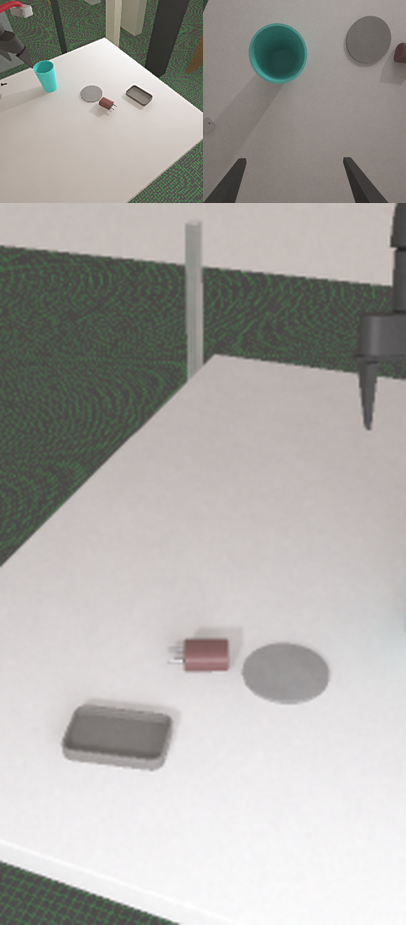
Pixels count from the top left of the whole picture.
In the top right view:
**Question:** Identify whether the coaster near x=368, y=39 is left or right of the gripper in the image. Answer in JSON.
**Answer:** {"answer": "right"}

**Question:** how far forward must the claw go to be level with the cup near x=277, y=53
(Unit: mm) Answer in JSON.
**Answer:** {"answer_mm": 222}

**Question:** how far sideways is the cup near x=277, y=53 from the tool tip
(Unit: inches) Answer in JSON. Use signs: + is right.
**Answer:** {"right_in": -1.3}

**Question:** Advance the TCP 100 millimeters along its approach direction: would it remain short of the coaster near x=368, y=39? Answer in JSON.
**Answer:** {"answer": true}

